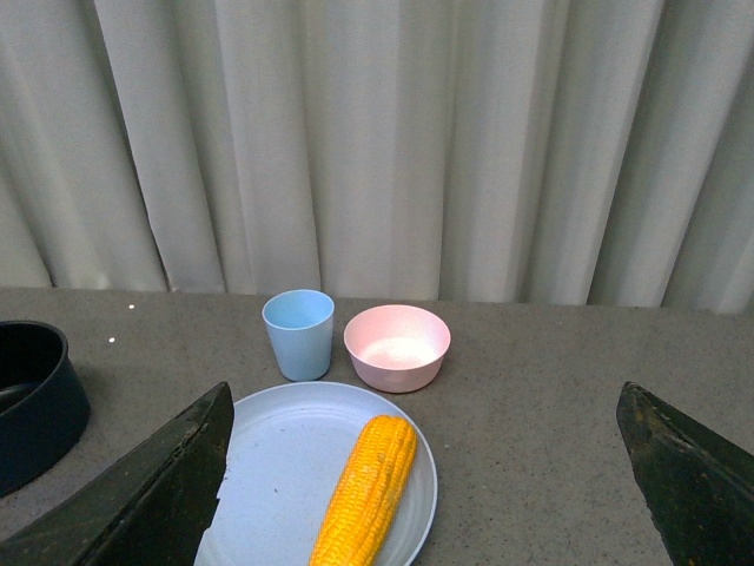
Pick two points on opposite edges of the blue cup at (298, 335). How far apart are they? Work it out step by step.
Actual size ≈ 6.7 cm
Opposite edges: (272, 344), (332, 325)
Size in the image = √((332 − 272)² + (344 − 325)²) = 63 px
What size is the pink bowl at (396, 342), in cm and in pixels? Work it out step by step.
Actual size ≈ 11.4 cm
Opposite edges: (346, 348), (447, 348)
Size in the image = 447 − 346 = 101 px
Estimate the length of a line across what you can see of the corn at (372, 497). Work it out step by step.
Actual size ≈ 4.8 cm
Opposite edges: (338, 485), (397, 506)
Size in the image = √((397 − 338)² + (506 − 485)²) = 63 px
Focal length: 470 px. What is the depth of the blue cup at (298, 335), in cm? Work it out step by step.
Distance from the camera = focal length × actual size / size in the image = 470 × 6.7 / 63 = 50.0 cm
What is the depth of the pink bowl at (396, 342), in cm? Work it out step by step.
Distance from the camera = focal length × actual size / size in the image = 470 × 11.4 / 101 = 53.0 cm
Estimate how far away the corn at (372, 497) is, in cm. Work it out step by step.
Distance from the camera = focal length × actual size / size in the image = 470 × 4.8 / 63 = 35.8 cm
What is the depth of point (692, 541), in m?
0.08
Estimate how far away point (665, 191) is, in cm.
58.2
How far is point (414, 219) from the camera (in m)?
0.62
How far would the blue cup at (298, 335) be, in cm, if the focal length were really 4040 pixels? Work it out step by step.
Distance from the camera = focal length × actual size / size in the image = 4040 × 6.7 / 63 = 429.7 cm
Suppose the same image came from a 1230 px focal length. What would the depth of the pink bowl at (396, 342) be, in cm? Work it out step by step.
Distance from the camera = focal length × actual size / size in the image = 1230 × 11.4 / 101 = 138.8 cm
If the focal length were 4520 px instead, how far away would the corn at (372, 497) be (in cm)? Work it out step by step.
Distance from the camera = focal length × actual size / size in the image = 4520 × 4.8 / 63 = 344.4 cm
